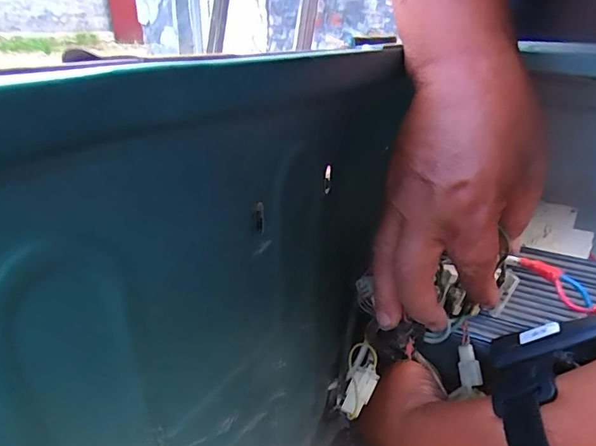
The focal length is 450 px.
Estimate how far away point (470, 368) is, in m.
0.337
